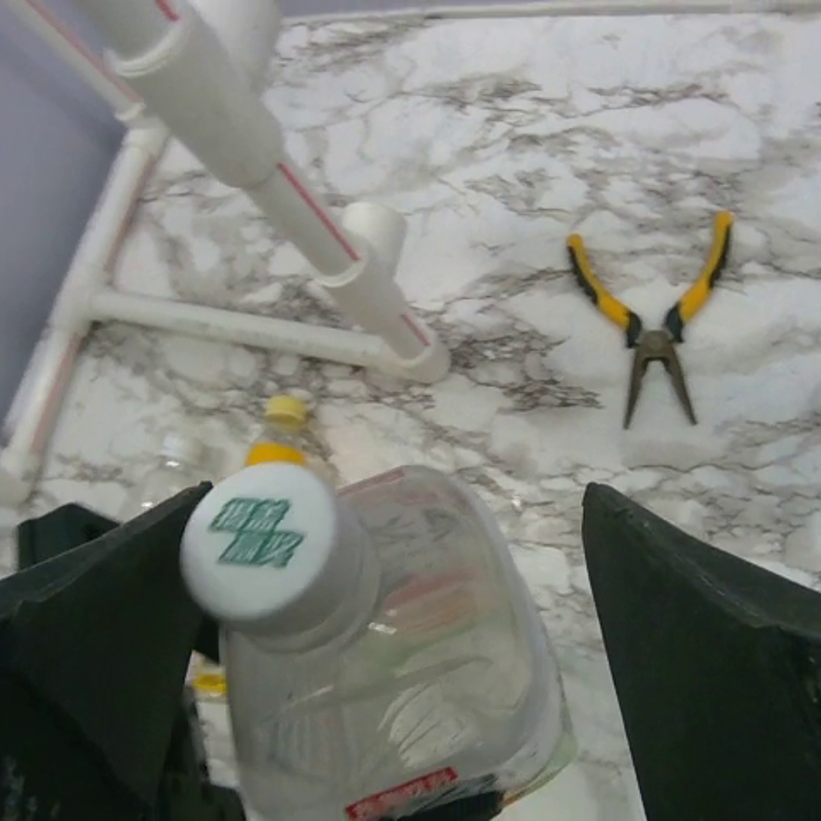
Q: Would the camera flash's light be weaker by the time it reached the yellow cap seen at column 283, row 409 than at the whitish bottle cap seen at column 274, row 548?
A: Yes
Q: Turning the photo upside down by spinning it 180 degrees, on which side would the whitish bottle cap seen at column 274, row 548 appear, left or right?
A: Right
